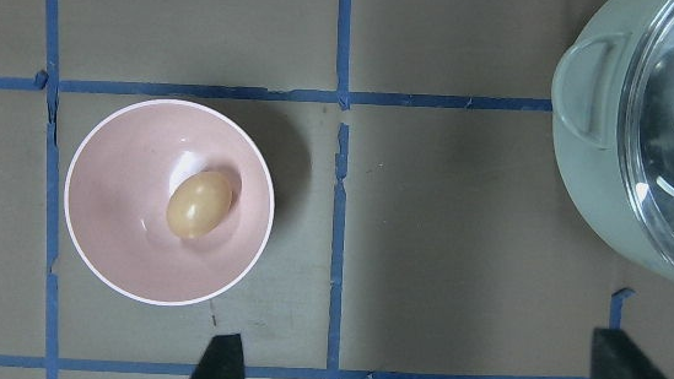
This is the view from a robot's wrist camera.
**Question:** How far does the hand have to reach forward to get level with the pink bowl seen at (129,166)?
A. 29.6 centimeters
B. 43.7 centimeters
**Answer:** A

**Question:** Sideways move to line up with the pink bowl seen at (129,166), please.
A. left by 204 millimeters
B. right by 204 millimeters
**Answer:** A

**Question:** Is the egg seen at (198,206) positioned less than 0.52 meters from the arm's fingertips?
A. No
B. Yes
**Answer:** B

